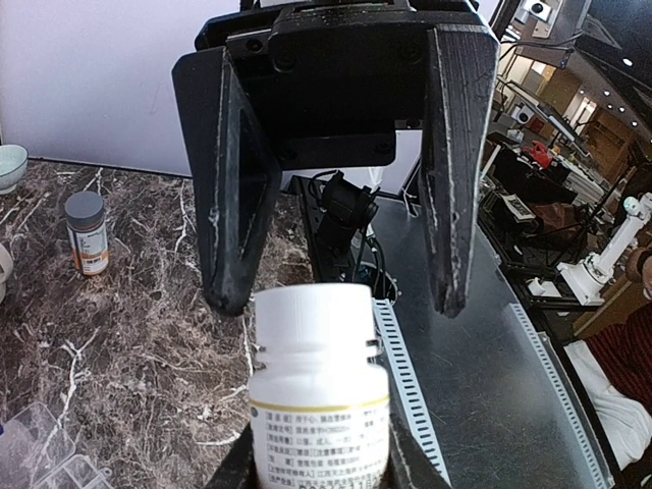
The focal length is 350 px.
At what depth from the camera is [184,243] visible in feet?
1.72

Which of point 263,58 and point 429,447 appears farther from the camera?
point 429,447

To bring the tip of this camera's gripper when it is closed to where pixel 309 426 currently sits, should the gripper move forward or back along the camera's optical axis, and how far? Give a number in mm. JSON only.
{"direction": "back", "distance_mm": 29}

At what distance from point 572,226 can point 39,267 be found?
13.440 ft

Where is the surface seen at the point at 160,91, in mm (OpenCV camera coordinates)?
(-303, -297, 580)

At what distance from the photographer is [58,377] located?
30.3 centimetres

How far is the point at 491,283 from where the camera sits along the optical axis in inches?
28.75

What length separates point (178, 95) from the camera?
93 millimetres

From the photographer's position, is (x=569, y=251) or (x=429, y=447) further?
(x=569, y=251)

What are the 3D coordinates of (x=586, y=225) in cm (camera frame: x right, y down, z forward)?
(304.2, -23.1, 314.9)

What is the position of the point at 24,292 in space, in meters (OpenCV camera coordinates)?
(-0.394, 0.063, 0.352)

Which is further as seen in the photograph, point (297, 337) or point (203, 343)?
point (203, 343)

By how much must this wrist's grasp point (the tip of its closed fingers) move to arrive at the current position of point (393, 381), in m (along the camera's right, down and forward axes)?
(0.104, 0.136, 0.366)

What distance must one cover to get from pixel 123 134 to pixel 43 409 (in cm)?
55.1

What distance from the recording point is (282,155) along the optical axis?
0.473 feet

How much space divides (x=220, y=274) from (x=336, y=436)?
0.05m

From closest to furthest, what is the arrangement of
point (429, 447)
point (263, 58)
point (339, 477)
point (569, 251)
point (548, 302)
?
point (339, 477) → point (263, 58) → point (429, 447) → point (548, 302) → point (569, 251)

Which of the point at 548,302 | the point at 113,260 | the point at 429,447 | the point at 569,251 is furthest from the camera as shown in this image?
the point at 569,251

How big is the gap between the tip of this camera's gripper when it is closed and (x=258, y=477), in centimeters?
3.0

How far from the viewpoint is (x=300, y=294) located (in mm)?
72

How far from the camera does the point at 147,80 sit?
56.1 cm

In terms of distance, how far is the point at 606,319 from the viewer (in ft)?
3.00

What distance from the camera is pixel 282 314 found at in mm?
72

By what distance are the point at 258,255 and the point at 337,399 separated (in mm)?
59

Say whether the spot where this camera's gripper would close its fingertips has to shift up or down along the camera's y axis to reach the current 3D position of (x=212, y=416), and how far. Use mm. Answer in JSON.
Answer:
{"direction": "down", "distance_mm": 137}

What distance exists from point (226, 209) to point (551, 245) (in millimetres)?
3772

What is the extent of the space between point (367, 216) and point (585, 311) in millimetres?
779
